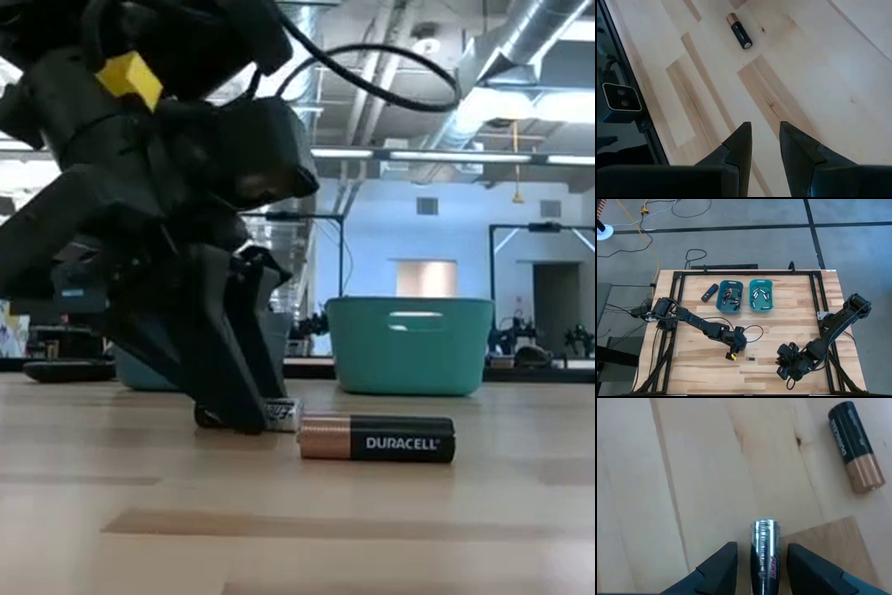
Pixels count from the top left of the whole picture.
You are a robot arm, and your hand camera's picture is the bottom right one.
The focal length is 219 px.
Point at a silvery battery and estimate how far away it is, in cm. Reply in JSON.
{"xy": [766, 564], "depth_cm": 7.7}
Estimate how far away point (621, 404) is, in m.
0.10
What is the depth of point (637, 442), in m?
0.10
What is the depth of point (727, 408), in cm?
10.2
